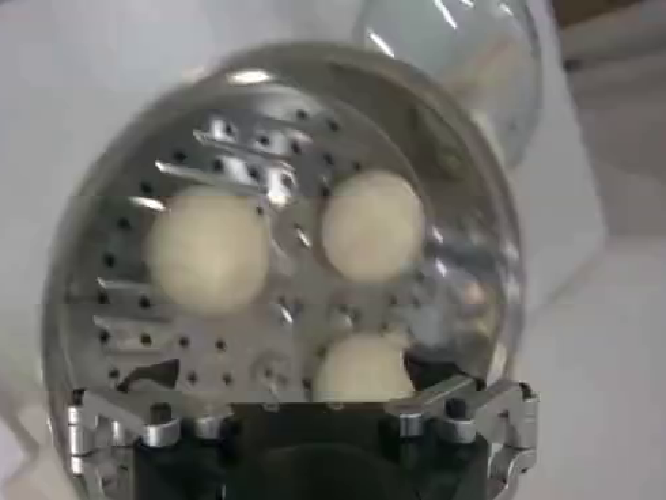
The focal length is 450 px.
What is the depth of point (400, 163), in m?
0.338
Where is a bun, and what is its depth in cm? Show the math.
Position in the image: (211, 247)
Edge pixels: (205, 312), (212, 189)
Size in pixels = sqrt((212 - 205)**2 + (312 - 189)**2) = 123 px
Actual size ~ 7.0 cm
Depth = focal length * actual size / size in pixels = 450 * 7.0 / 123 = 25.6 cm
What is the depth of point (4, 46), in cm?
36.3
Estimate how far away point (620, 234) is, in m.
0.691
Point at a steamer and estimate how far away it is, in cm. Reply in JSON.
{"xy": [80, 313], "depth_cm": 26.2}
